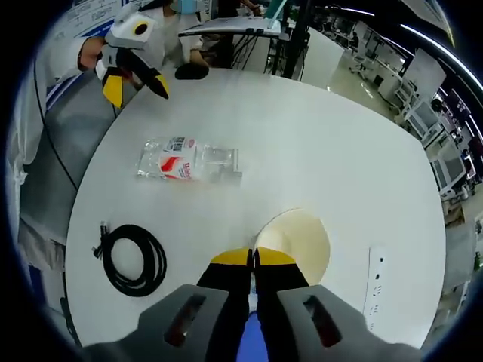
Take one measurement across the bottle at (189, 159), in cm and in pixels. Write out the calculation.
Physical size ≈ 5.4 cm
Endpoints: (188, 180), (192, 138)
Size in the image = √((192 − 188)² + (180 − 138)²) = 42 px
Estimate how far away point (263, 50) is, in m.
1.289
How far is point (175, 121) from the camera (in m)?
0.278
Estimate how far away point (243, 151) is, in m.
0.259
